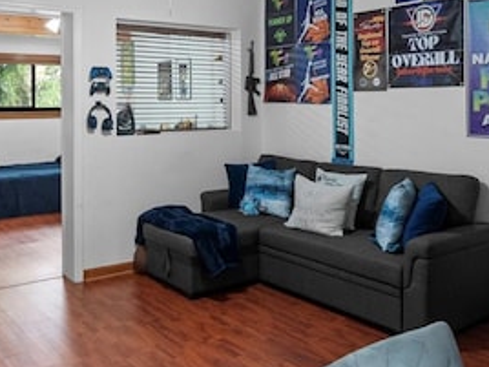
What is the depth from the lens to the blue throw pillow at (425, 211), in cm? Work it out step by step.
Edge pixels: (427, 183), (403, 248)
True span across the view ≈ 41.9 cm
Span in pixels = √((427 − 403)² + (248 − 183)²) = 69 px
Focal length ≈ 580 px
Depth = focal length × true span ÷ span in pixels = 580 × 41.9 ÷ 69 = 352.2 cm
